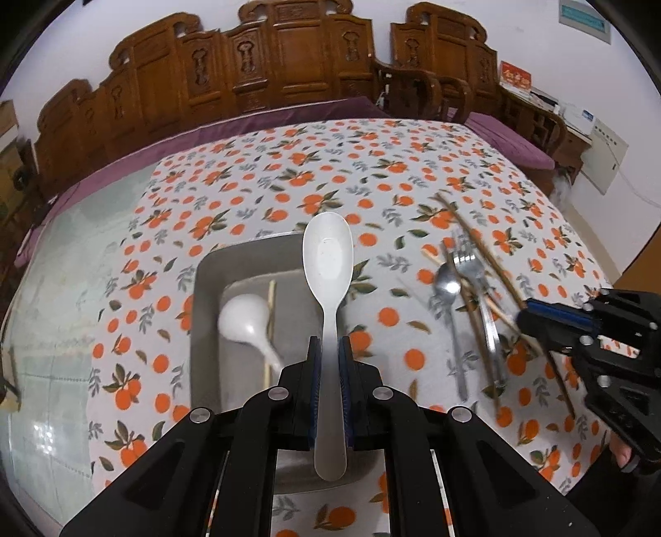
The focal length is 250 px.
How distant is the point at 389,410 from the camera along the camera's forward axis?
71 mm

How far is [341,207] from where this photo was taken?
0.335 m

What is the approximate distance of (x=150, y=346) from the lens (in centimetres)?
22.0

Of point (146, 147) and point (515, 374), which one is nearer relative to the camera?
point (515, 374)

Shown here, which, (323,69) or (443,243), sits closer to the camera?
(443,243)

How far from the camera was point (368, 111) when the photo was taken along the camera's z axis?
2.836 feet

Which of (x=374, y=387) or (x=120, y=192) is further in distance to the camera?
(x=120, y=192)

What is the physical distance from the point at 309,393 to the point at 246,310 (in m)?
0.154

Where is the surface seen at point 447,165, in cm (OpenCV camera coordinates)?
(22.5, -22.3, 41.5)

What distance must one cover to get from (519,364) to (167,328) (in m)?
0.379

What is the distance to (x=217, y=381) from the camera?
0.650ft

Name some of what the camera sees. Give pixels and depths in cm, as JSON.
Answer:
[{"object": "pale chopstick", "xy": [271, 326], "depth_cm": 23.2}, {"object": "big white spoon", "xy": [327, 264], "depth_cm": 15.5}, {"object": "white soup spoon", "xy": [244, 318], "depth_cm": 21.4}, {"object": "grey tray", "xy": [207, 273], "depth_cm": 22.2}]

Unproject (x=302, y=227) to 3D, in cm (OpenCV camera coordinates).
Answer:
(-3.5, -6.7, 31.3)

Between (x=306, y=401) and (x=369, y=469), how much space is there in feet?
0.468

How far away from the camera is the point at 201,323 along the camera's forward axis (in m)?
0.196

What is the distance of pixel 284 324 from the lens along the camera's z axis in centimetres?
23.5

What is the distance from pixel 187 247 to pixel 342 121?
0.473m

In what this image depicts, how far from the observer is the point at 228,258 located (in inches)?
9.19
